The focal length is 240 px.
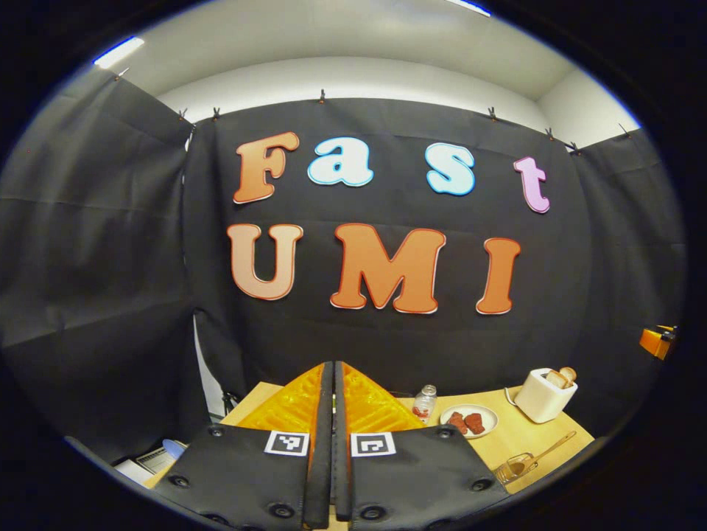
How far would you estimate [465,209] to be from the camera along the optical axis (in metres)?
0.746

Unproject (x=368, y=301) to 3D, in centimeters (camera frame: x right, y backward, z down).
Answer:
(5.2, -78.8, 13.7)

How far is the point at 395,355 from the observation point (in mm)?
786

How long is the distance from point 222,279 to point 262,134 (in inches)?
29.06

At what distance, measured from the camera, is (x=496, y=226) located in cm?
73.7

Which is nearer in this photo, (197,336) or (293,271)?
(293,271)

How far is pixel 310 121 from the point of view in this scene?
0.789m

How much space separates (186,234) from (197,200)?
0.180 m

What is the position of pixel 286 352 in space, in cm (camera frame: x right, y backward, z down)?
(-26.3, -86.4, 39.8)

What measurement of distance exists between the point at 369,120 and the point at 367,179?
30.7cm

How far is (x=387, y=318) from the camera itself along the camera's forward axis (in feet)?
2.568

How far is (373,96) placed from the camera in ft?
2.544

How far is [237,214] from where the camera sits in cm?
83.7

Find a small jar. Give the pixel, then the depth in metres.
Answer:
(424,402), 0.512 metres

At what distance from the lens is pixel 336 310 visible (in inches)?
31.68

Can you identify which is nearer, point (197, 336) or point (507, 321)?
point (507, 321)

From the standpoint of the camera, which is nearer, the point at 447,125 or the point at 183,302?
the point at 447,125

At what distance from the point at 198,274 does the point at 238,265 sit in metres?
0.230
